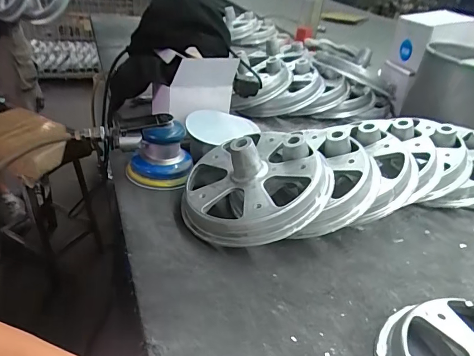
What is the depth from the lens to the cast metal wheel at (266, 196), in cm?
50.4
